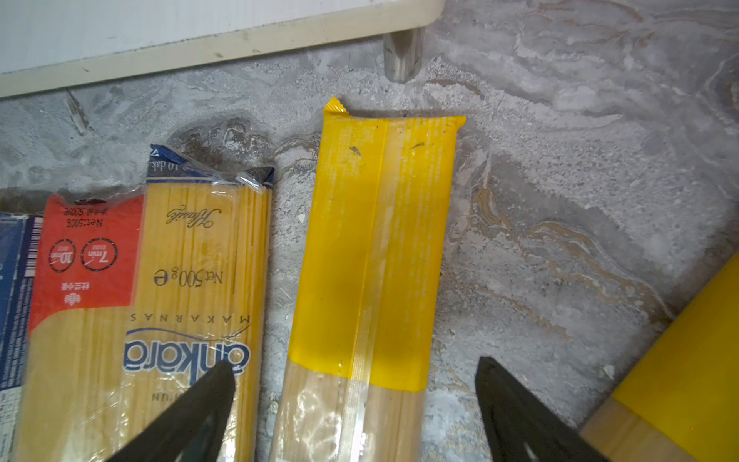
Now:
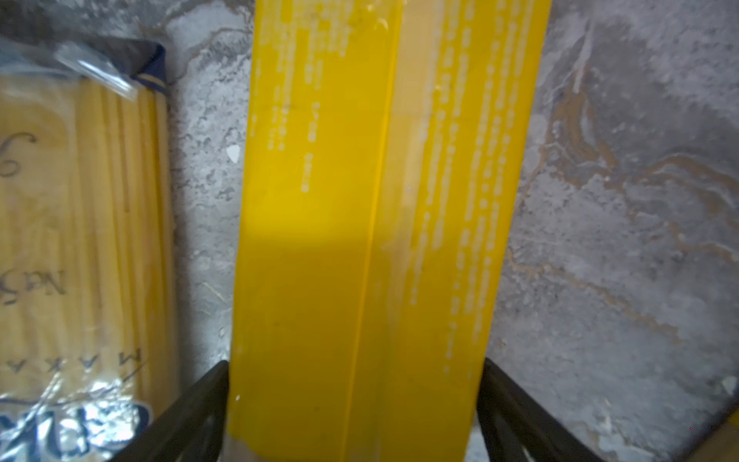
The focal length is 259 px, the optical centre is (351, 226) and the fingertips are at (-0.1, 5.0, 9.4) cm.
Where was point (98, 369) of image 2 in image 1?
[230, 324]
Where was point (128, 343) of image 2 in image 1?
[245, 312]
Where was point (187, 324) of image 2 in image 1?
[268, 311]
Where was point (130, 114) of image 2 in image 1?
[258, 200]
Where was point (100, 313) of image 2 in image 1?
[233, 295]
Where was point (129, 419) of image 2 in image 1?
[239, 354]
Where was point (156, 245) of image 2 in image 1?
[261, 263]
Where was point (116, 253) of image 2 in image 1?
[244, 265]
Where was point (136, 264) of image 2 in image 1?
[252, 271]
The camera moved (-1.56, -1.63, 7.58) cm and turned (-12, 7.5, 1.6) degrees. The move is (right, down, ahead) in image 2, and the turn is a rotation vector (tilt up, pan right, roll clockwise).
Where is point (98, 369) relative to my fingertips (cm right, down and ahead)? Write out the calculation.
In image 1: (230, 324)
Lens distortion: small
With the camera's turn undone = (230, 324) rotated by (12, -7.5, -1.6) degrees = (197, 274)
Parallax in x = 197 - 98 = 99 px
Pixels from centre = 197 - 351 = -154 px
Depth = (focal length * move right - pixels from centre * move ahead) / parallax = (259 * (-1.56) - (-154) * 7.58) / 99 = (-404.04 - (-1167.32)) / 99 = 763.28 / 99 = 7.7 cm
Right of the camera: about -7.6 cm
Down from the camera: about 4.0 cm
Offset = (right, down, depth) - fingertips = (-7.6, 4.0, 7.7) - (-0.1, 5.0, 9.4) = (-7.5, -1.0, -1.7) cm
Would the fingertips close on that exact spot? no
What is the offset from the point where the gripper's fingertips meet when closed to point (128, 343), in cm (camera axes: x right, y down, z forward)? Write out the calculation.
In image 1: (245, 312)
Lens distortion: small
With the camera's turn undone = (245, 312) rotated by (12, -7.5, -1.6) degrees = (211, 262)
Parallax in x = 211 - 128 = 83 px
Pixels from centre = 211 - 351 = -140 px
Depth = (focal length * move right - pixels from centre * move ahead) / parallax = (259 * (-1.56) - (-140) * 7.58) / 83 = (-404.04 - (-1061.2)) / 83 = 657.16 / 83 = 7.9 cm
Right of the camera: about -6.8 cm
Down from the camera: about 3.4 cm
Offset = (right, down, depth) - fingertips = (-6.8, 3.4, 7.9) - (-0.1, 5.0, 9.4) = (-6.7, -1.6, -1.5) cm
Would the fingertips close on that exact spot? no
